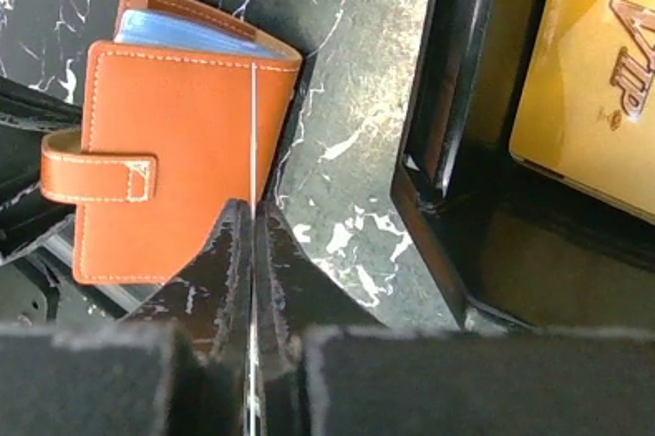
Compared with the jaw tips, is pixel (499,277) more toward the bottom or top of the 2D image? bottom
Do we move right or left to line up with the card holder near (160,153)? left
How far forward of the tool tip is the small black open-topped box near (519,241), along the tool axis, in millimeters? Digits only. 5
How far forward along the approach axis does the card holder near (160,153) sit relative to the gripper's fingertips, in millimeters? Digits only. 67
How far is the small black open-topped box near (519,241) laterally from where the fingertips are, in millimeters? right 68
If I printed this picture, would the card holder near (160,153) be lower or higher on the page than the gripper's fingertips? higher
